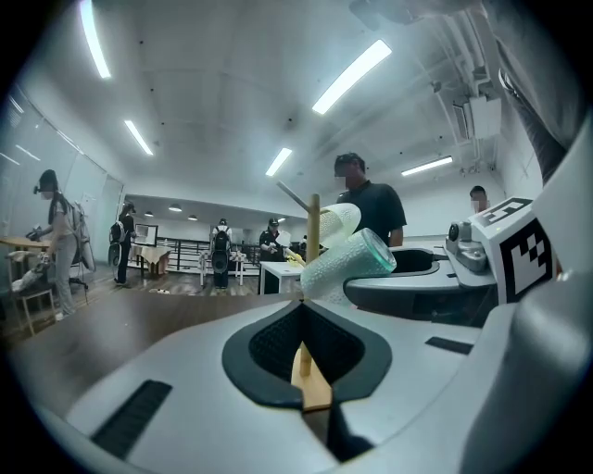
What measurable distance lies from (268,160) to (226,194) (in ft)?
5.393

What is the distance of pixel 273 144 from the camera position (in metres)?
3.295

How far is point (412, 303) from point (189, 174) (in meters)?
4.938

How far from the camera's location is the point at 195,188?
11.334 feet

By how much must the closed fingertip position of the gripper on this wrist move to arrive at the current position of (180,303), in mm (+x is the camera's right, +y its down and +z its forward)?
(-469, 221, 305)

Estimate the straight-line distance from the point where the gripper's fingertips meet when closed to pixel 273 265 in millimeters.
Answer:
1737

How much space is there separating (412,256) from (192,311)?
615mm

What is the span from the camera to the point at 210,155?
3538 mm

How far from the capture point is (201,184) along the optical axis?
3.524 meters

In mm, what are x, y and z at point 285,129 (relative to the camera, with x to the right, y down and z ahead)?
(-289, -2388, 2765)

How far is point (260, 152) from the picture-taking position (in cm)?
356.1

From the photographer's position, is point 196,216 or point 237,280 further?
point 196,216

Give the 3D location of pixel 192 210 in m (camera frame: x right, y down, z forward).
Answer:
(-4.016, -0.855, 4.520)

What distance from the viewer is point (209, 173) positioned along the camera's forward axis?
3.607 meters

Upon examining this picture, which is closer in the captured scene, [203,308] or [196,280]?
[203,308]

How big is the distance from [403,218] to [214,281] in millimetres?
3374

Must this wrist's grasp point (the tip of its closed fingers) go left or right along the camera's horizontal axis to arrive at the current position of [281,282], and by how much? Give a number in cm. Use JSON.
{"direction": "left", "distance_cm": 17.9}

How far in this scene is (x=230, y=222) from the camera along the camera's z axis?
5.041m

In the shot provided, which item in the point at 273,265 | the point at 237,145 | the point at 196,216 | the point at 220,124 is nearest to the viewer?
the point at 273,265

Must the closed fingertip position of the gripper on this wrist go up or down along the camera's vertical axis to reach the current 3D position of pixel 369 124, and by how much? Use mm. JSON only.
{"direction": "up", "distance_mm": 2277}

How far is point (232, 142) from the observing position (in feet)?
10.183

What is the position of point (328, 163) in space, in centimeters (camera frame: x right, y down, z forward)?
(87.0, -203.3, 377.4)

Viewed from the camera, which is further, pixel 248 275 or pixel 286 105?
pixel 248 275

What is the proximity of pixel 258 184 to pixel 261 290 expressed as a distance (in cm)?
351.6

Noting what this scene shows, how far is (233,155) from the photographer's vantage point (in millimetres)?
3647

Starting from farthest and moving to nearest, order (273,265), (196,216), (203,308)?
(196,216), (273,265), (203,308)

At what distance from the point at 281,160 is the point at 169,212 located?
4.724m
